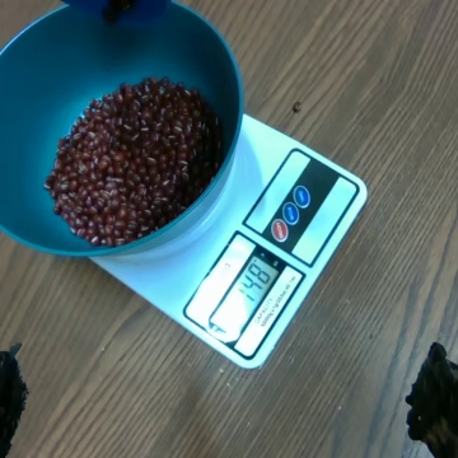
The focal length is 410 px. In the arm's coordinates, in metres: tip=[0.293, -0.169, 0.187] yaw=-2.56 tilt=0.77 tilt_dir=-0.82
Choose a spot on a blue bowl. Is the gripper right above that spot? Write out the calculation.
Blue bowl: pixel (66, 61)
Spot straight below the gripper: (270, 366)
Gap right in the picture ≈ -0.131 m
Gap up in the picture ≈ 0.198 m
Picture right, in the arm's axes = (cos(yaw), sin(yaw)) = (cos(-2.56), sin(-2.56)) = (-0.836, -0.549)
Picture up, in the arm's axes = (-sin(yaw), cos(yaw)) = (0.549, -0.836)
Move = gap right × picture right + gap up × picture up = -0.131 × (-0.836, -0.549) + 0.198 × (0.549, -0.836) = (0.218, -0.094) m
New position = tip + move = (0.293, -0.169) + (0.218, -0.094) = (0.511, -0.263) m
Length of the move = √(0.218² + (-0.094)²) = 0.237 m
Lined up (within 0.02 m)? 0.237 ≥ 0.02, so no
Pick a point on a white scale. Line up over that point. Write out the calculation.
White scale: pixel (228, 277)
Spot straight below the gripper: (270, 366)
Gap right in the picture ≈ -0.026 m
Gap up in the picture ≈ 0.057 m
Picture right, in the arm's axes = (cos(yaw), sin(yaw)) = (cos(-2.56), sin(-2.56)) = (-0.836, -0.549)
Picture up, in the arm's axes = (-sin(yaw), cos(yaw)) = (0.549, -0.836)
Move = gap right × picture right + gap up × picture up = -0.026 × (-0.836, -0.549) + 0.057 × (0.549, -0.836) = (0.053, -0.033) m
New position = tip + move = (0.293, -0.169) + (0.053, -0.033) = (0.346, -0.202) m
Length of the move = √(0.053² + (-0.033)²) = 0.062 m
Lined up to begin with (within 0.02 m)? 0.062 ≥ 0.02, so no
